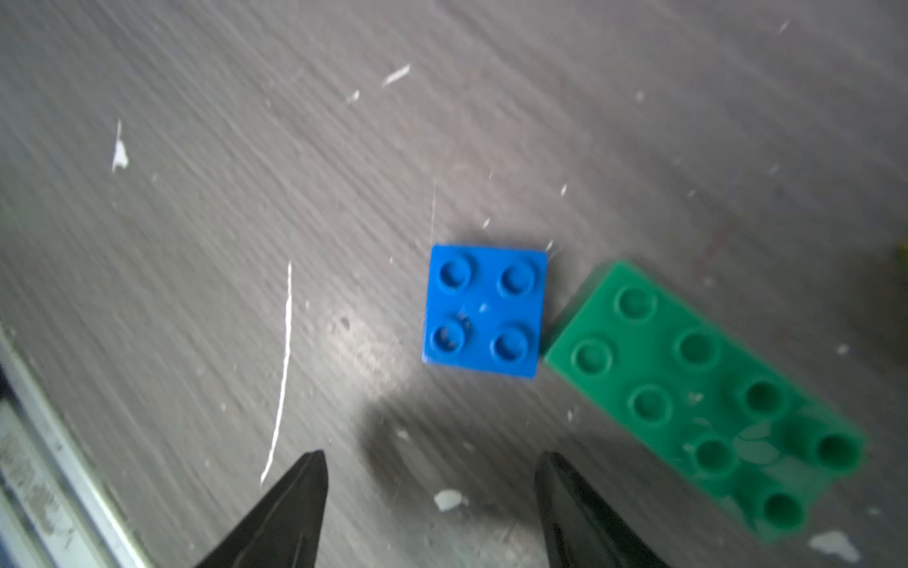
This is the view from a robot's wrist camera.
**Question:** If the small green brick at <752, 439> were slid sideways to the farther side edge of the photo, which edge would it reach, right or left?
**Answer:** left

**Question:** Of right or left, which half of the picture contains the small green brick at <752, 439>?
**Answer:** right

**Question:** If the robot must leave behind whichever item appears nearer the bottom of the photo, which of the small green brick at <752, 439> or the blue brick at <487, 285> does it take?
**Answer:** the blue brick

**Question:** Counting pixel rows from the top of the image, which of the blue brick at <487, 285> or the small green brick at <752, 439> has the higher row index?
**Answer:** the small green brick

